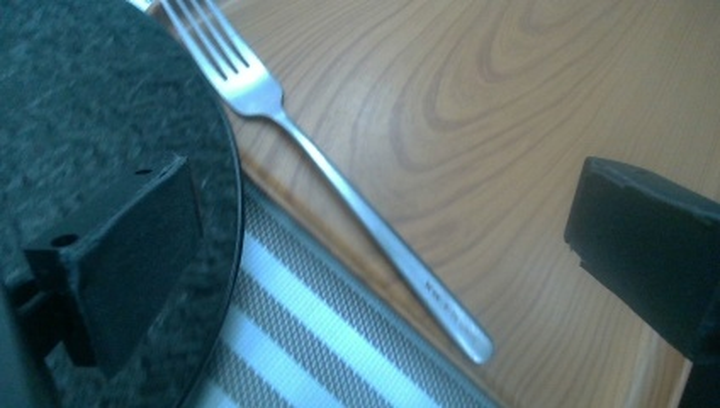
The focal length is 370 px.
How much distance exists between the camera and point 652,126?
205 mm

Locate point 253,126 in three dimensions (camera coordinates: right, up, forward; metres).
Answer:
(-0.045, 0.033, 0.157)

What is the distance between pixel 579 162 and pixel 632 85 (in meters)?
0.072

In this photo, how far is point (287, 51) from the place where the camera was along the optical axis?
0.171 metres

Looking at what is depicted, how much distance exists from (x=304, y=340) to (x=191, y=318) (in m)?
0.042

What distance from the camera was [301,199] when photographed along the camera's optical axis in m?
0.150

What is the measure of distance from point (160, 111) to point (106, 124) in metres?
0.020

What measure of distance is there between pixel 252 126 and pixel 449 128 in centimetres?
9.0

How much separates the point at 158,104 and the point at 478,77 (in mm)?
148

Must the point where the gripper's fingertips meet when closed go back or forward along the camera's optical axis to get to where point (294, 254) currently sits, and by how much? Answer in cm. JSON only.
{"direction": "forward", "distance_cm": 3.9}

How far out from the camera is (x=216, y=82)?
15.8 centimetres

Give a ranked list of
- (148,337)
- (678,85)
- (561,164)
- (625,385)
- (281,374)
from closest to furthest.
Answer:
1. (148,337)
2. (281,374)
3. (625,385)
4. (561,164)
5. (678,85)

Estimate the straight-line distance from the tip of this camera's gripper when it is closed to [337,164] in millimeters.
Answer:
55

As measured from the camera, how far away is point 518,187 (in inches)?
6.80

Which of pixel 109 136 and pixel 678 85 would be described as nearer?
pixel 109 136

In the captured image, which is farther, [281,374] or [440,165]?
[440,165]

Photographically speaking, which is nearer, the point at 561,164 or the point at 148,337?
the point at 148,337

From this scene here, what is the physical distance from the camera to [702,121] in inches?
8.53

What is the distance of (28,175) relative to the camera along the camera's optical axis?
126 mm

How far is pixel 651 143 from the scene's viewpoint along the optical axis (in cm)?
20.1

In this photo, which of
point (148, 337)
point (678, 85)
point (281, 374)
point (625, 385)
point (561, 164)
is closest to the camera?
point (148, 337)

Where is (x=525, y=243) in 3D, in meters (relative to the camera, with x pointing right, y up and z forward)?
(0.074, -0.018, 0.164)

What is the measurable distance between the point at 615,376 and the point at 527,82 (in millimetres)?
144

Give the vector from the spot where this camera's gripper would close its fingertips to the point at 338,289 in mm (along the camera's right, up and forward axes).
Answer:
(-13, -38, 37)

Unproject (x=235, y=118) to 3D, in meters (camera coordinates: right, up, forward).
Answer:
(-0.053, 0.037, 0.157)

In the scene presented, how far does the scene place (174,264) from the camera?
77 millimetres

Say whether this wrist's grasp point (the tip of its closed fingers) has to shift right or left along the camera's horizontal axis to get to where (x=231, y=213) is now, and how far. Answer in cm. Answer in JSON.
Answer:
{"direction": "left", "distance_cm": 4.8}
